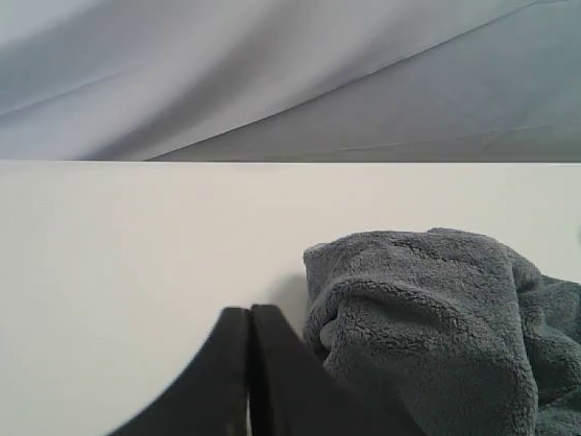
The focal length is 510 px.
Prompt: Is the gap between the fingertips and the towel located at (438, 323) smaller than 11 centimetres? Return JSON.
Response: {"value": false}

